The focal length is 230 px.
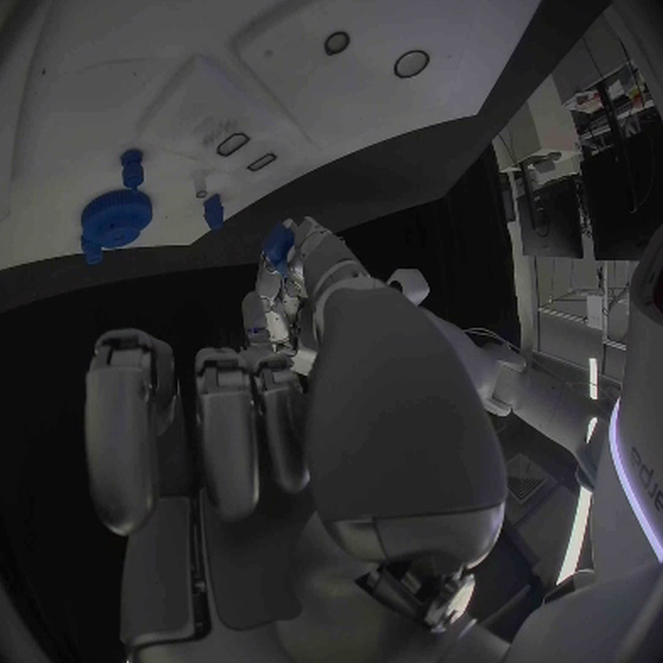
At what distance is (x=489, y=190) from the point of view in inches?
43.76

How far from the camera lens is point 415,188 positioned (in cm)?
40.6

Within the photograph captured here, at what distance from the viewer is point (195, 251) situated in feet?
1.115

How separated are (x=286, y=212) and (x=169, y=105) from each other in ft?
0.898

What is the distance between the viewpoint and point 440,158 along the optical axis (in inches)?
10.69

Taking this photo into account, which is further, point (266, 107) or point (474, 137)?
point (474, 137)

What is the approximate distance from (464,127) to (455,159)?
113 mm

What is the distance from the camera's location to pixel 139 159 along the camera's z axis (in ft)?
0.303

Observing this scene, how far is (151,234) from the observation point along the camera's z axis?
0.196m

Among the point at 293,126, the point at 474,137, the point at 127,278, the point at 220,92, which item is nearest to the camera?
the point at 220,92

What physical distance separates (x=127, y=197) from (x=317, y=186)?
224 millimetres

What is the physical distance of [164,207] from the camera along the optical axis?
164mm

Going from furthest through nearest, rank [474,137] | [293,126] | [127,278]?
[127,278]
[474,137]
[293,126]

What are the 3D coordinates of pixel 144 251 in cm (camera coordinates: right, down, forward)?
(-24.9, -8.6, 23.1)

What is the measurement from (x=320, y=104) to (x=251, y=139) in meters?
0.050

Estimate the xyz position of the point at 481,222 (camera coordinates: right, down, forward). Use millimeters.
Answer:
(914, -521, 1150)

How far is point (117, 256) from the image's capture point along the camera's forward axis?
0.199m

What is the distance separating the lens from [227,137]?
0.372 feet

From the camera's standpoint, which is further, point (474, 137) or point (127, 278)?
point (127, 278)

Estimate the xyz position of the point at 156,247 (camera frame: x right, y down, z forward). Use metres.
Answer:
(-0.237, -0.092, 0.243)

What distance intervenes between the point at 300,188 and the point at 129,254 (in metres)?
0.238

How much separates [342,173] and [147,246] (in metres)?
0.257

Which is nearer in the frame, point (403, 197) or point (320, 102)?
point (320, 102)
